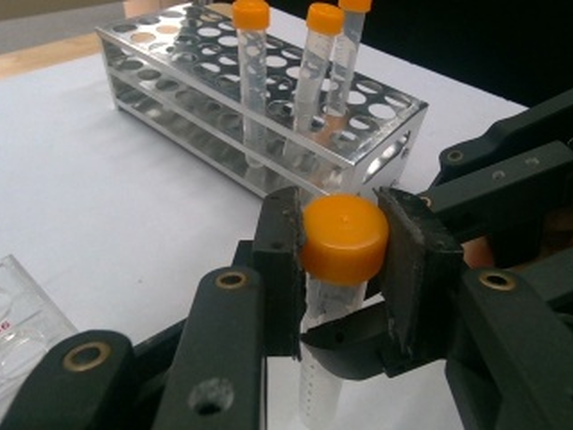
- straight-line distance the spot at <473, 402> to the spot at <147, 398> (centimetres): 5.5
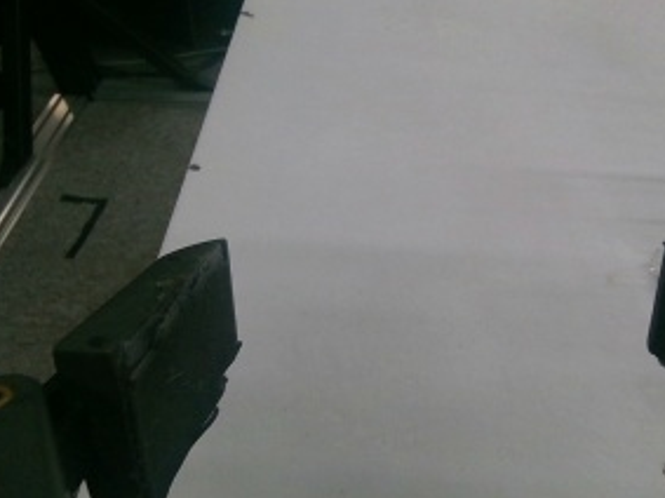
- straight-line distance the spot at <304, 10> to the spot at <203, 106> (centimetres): 117.7
